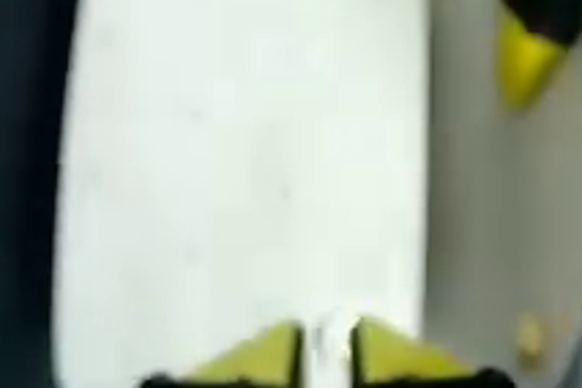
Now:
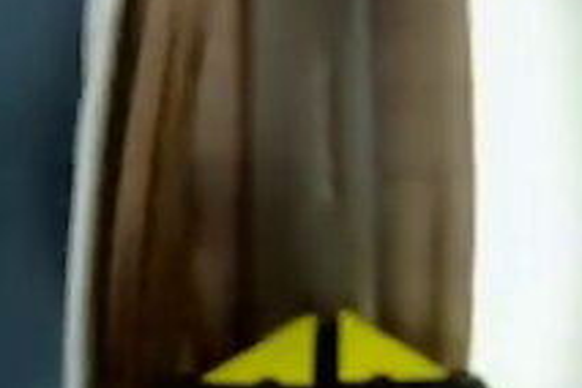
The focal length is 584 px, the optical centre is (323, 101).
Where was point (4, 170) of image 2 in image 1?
[11, 190]
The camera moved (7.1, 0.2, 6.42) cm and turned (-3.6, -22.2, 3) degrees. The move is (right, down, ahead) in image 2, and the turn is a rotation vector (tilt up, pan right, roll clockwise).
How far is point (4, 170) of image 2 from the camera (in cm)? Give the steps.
Match in image 1: (11, 190)
Lens distortion: too large to triangulate
Depth ≈ 17.0 cm
